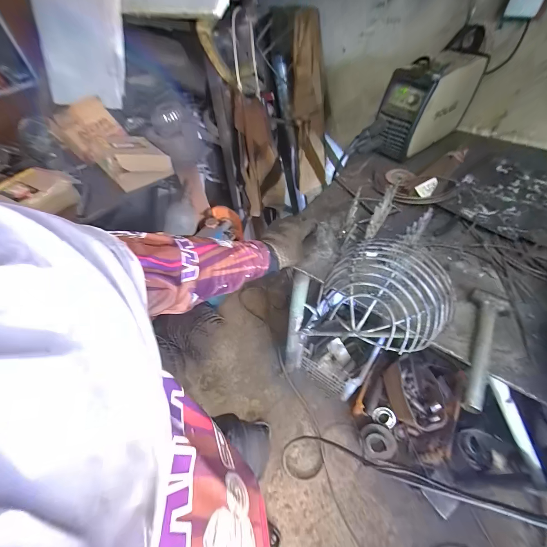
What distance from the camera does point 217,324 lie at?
137.9 centimetres

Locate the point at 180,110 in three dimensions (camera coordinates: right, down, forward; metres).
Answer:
(-0.386, -0.674, 1.072)

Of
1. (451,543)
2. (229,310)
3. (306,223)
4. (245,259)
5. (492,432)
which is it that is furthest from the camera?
(229,310)

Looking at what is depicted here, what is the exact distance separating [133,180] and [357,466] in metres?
1.43

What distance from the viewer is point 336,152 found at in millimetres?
1301

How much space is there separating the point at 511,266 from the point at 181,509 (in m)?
0.73

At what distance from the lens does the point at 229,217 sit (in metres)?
1.45

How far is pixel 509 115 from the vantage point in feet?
2.90

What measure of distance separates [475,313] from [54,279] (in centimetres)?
63.8

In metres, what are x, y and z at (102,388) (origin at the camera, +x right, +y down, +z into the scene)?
(-0.124, 0.083, 0.188)

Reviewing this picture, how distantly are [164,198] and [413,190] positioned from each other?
117.8 cm

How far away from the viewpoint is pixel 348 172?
0.82 metres

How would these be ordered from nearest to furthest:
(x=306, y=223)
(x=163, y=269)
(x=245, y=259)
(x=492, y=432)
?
(x=163, y=269) < (x=245, y=259) < (x=306, y=223) < (x=492, y=432)

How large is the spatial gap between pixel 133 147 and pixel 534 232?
1305 mm

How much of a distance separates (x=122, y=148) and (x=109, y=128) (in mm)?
259

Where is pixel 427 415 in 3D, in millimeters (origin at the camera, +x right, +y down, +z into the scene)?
(612, 565, 1025)

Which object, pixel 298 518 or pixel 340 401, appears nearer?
pixel 298 518

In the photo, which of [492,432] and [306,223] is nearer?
[306,223]

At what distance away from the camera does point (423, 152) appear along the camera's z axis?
2.834ft

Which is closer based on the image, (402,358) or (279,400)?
(402,358)

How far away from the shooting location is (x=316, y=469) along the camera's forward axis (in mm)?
1063

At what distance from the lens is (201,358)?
4.475ft

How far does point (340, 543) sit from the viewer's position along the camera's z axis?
3.060ft
